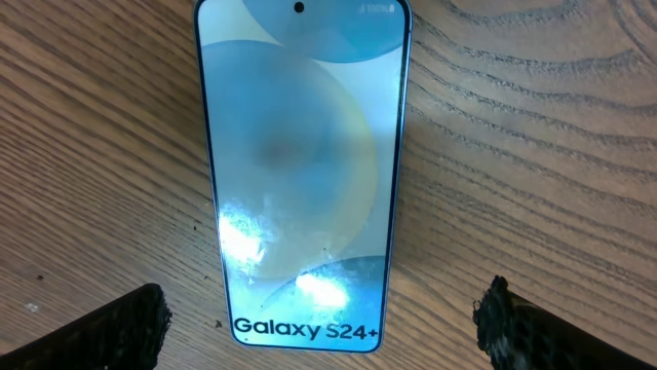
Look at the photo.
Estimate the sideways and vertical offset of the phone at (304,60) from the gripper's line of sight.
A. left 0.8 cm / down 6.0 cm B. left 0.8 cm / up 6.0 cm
B

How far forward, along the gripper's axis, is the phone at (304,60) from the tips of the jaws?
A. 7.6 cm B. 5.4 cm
B

